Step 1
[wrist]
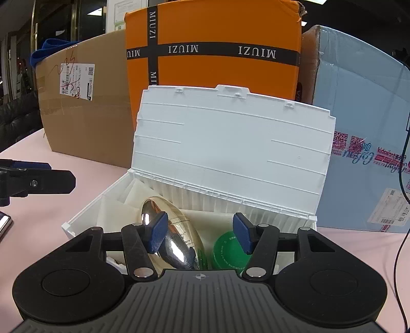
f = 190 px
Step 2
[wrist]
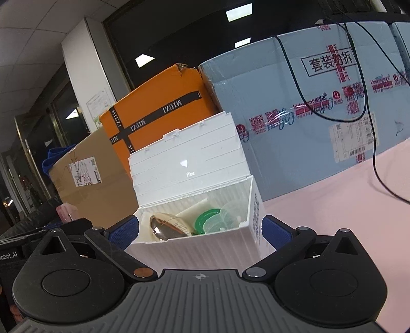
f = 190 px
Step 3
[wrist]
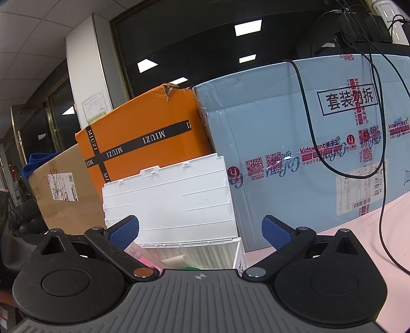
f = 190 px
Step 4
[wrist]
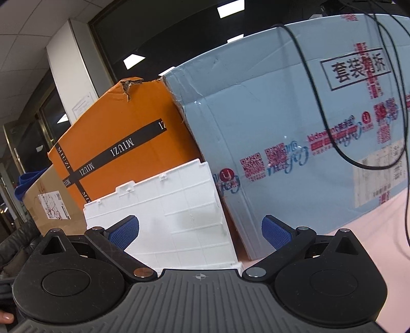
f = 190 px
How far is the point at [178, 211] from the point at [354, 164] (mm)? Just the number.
177

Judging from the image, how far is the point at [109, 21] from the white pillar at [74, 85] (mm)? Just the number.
1128

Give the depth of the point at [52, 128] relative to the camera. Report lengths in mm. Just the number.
2418

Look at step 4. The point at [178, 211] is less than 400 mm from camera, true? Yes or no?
Yes.

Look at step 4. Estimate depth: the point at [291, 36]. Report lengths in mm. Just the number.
128

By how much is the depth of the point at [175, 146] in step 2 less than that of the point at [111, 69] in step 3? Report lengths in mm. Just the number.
1385

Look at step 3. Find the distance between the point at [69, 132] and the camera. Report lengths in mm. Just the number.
2584

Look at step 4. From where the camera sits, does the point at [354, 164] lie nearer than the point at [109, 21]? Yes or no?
Yes.

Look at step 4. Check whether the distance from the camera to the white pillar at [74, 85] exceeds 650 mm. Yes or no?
Yes.

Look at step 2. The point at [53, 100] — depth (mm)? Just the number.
2349

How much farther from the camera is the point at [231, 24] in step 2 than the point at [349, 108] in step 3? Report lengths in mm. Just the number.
2815

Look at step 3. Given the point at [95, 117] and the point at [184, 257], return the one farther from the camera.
point at [95, 117]

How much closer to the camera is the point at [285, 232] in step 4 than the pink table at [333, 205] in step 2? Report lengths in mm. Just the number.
148

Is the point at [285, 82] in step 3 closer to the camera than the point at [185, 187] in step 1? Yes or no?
No.

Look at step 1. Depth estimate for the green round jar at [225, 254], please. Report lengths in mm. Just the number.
156

